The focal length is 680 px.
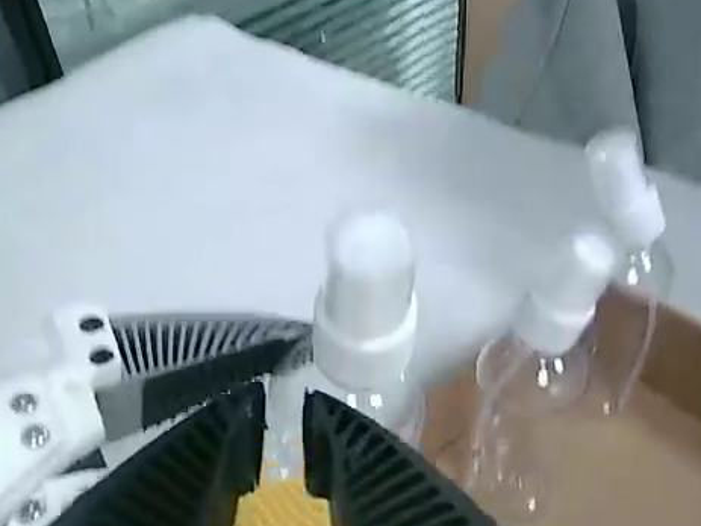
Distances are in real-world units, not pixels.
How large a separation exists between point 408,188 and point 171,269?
0.564 ft

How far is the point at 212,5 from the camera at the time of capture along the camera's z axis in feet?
2.845

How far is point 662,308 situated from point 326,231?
0.683 feet

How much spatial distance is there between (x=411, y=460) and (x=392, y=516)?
15mm

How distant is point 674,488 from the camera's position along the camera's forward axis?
0.312 meters

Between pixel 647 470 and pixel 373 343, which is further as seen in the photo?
pixel 647 470

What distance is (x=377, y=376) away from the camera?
0.542 feet

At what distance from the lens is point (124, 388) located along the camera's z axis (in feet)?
0.538

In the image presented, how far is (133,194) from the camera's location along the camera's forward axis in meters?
0.485

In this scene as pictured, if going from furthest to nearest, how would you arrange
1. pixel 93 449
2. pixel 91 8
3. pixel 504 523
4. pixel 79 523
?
pixel 91 8 > pixel 504 523 > pixel 93 449 > pixel 79 523

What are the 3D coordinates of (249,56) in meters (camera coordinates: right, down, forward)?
(-0.092, -0.187, 0.627)

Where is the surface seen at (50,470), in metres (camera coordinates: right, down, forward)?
(-0.064, 0.044, 0.141)

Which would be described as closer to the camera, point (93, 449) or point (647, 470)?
point (93, 449)

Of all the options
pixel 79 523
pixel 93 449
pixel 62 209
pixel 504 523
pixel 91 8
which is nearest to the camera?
pixel 79 523

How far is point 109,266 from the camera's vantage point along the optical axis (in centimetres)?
43.1

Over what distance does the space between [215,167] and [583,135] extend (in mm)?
287

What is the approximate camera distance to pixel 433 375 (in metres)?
0.362

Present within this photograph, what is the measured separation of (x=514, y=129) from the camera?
535mm

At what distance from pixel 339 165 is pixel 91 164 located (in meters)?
0.189

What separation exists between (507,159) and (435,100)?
96mm

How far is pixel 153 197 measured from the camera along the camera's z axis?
0.481 metres

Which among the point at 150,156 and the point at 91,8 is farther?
the point at 91,8

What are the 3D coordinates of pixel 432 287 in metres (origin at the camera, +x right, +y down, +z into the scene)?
(0.049, 0.015, 0.410)
